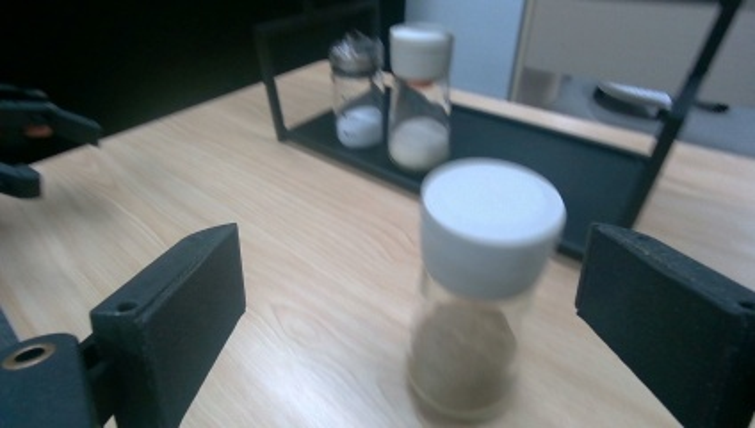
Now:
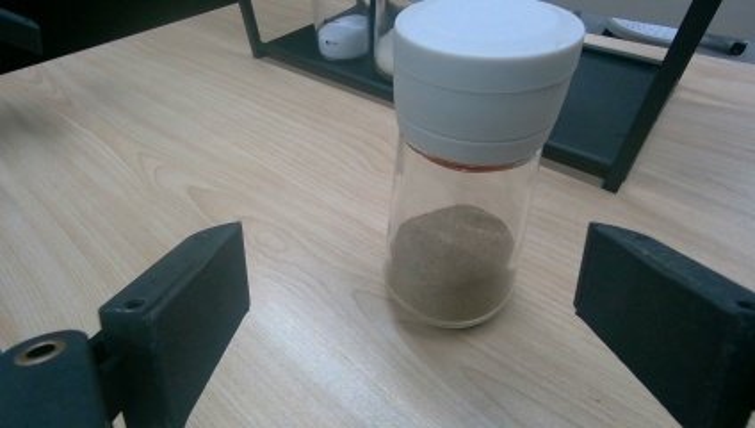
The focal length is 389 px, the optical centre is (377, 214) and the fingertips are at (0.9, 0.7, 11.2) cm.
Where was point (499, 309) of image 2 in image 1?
[505, 400]
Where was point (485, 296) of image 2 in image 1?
[493, 390]
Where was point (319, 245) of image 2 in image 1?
[347, 334]
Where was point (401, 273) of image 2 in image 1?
[421, 368]
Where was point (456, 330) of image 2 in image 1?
[470, 421]
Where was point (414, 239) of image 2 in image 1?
[431, 338]
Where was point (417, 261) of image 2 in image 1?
[434, 358]
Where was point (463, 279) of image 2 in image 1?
[474, 376]
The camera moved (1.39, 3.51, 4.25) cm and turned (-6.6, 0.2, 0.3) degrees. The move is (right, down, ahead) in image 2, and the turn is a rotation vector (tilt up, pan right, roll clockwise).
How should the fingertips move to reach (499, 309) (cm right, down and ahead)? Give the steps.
Same point in image 1: (505, 400)
Lens distortion: small
With the camera's turn undone = (505, 400) rotated by (6.6, -0.2, -0.3) degrees = (498, 347)
Parallax in y = 347 − 309 = 38 px
Pixels from centre = 347 − 214 = 133 px
Depth = (focal length × move down − pixels from centre × move ahead) ÷ parallax = (389 × 3.51 − 133 × 4.25) ÷ 38 = (1365.39 − 565.25) ÷ 38 = 800.14 ÷ 38 = 21.1 cm
Right of the camera = (x − centre x) × depth ÷ focal length = (499 − 377) × 21.1 ÷ 389 = 6.6 cm
Down from the camera = (y − centre y) × depth ÷ focal length = (309 − 214) × 21.1 ÷ 389 = 5.2 cm
Offset = (right, down, depth) − fingertips = (6.6, 5.2, 21.1) − (0.9, 0.7, 11.2) = (5.7, 4.5, 9.9) cm
Would closing now pinch that exact spot? no
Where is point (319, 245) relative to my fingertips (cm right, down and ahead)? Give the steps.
Same point in image 1: (347, 334)
Lens distortion: small
With the camera's turn undone = (347, 334) rotated by (6.6, -0.2, -0.3) degrees = (347, 287)
Parallax in y = 287 − 245 = 42 px
Pixels from centre = 287 − 214 = 73 px
Depth = (focal length × move down − pixels from centre × move ahead) ÷ parallax = (389 × 3.51 − 73 × 4.25) ÷ 42 = (1365.39 − 310.25) ÷ 42 = 1055.14 ÷ 42 = 25.1 cm
Right of the camera = (x − centre x) × depth ÷ focal length = (319 − 377) × 25.1 ÷ 389 = -3.7 cm
Down from the camera = (y − centre y) × depth ÷ focal length = (245 − 214) × 25.1 ÷ 389 = 2.0 cm
Offset = (right, down, depth) − fingertips = (-3.7, 2.0, 25.1) − (0.9, 0.7, 11.2) = (-4.6, 1.3, 13.9) cm
Would closing now pinch that exact spot? no
